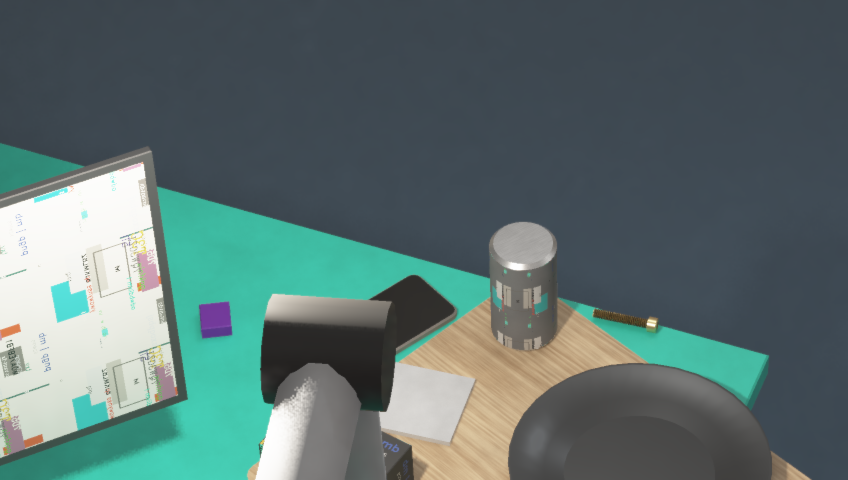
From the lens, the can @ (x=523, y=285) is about nine feet away.
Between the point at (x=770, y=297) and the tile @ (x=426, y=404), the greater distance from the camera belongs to the point at (x=770, y=297).
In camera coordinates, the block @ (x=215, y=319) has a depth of nine feet.
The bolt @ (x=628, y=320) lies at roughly nine feet from the camera.
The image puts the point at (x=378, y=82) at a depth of fourteen feet.
